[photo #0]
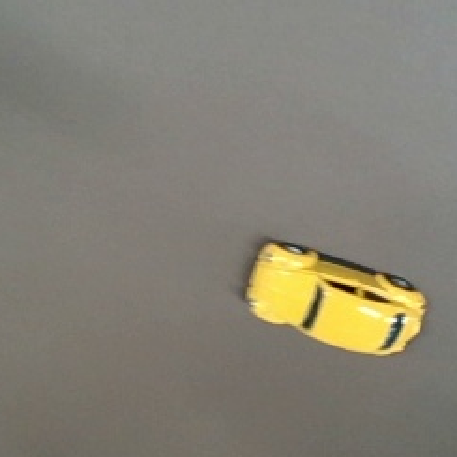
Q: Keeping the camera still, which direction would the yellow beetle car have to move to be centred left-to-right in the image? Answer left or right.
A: left
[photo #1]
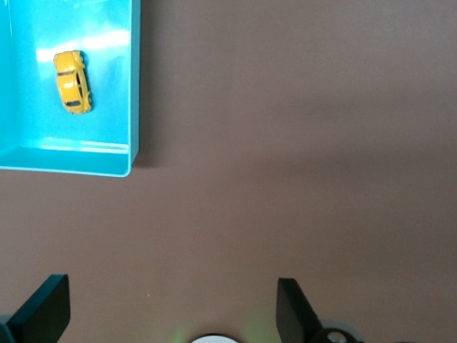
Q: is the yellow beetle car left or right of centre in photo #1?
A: left
